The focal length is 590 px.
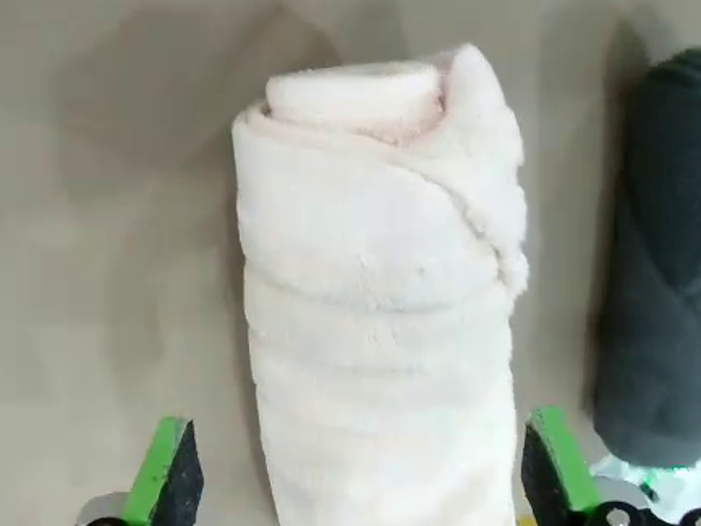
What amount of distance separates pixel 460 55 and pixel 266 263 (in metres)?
0.072

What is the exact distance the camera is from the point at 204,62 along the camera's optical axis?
160mm

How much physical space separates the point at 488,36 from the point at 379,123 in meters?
0.103

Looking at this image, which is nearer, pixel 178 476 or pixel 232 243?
pixel 178 476

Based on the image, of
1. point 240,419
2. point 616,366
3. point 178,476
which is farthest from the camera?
point 616,366

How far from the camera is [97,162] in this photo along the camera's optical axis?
0.499 ft

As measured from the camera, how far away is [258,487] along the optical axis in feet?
0.683

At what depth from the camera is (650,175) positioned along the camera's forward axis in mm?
235

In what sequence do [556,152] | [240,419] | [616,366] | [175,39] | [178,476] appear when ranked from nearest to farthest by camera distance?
[178,476] → [175,39] → [240,419] → [556,152] → [616,366]

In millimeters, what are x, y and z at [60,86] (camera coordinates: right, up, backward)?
(-79, 48, -141)

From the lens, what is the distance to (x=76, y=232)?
0.505 feet

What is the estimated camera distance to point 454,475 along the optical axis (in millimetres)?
166

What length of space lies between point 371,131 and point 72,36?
0.087m

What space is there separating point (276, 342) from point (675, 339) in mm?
192

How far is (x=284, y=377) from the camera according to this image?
15.7 centimetres

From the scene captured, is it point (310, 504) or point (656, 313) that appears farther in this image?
point (656, 313)

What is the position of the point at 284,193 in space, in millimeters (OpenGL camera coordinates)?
(-16, 16, -138)

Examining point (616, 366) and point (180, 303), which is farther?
point (616, 366)

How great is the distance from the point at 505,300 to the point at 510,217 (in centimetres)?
2.5

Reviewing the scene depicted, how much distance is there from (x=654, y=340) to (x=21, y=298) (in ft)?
0.842

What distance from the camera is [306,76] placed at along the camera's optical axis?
5.43 inches

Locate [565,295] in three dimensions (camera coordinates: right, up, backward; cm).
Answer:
(10.3, -1.5, -26.7)

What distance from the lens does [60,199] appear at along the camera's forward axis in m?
0.149
